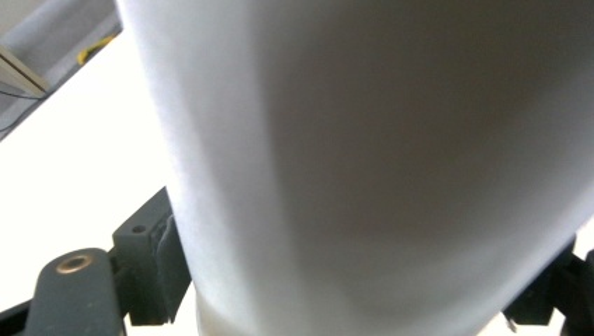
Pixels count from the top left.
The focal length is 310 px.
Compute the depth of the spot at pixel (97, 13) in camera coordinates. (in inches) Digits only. 59.8
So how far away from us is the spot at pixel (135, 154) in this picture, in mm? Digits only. 341
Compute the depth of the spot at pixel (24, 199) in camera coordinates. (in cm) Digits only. 32.6
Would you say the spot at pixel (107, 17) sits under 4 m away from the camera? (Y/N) Y.
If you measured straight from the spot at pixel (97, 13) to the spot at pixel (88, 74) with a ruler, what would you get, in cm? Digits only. 148.5
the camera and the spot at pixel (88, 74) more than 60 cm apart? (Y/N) N.
